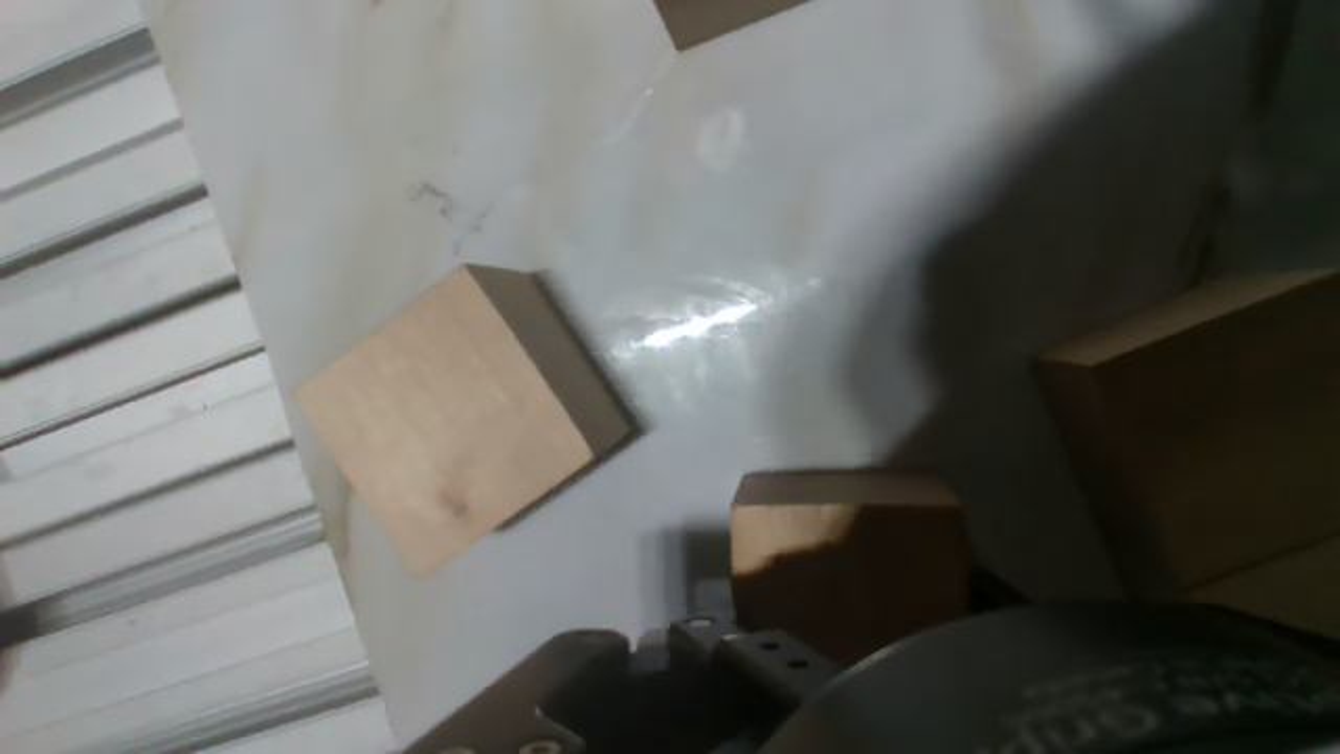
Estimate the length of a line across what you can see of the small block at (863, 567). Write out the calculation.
Actual size ≈ 4.6 cm
Endpoints: (731, 567), (972, 567)
Size in the image = 972 − 731 = 241 px
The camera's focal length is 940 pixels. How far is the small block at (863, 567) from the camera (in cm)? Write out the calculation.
Distance = focal length × actual size / size in the image = 940 × 4.6 / 241 = 17.9 cm
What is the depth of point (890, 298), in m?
0.238
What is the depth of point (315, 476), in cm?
25.9
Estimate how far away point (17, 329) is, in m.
0.268
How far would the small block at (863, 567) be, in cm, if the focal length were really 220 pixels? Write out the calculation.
Distance = focal length × actual size / size in the image = 220 × 4.6 / 241 = 4.2 cm
